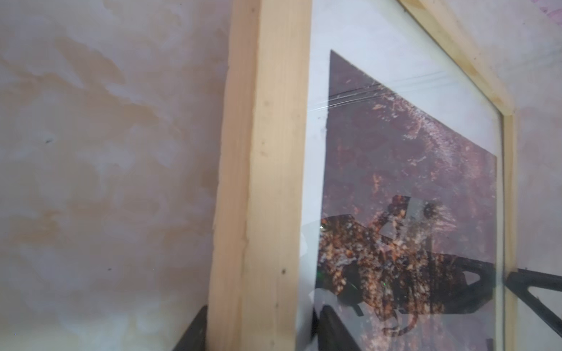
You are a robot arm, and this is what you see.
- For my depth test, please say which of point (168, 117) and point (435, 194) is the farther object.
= point (435, 194)
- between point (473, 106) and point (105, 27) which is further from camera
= point (473, 106)
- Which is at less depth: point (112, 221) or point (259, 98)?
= point (259, 98)
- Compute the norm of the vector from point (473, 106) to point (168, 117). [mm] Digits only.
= 264
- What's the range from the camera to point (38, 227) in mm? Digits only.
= 96
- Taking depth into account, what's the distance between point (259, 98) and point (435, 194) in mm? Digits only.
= 157
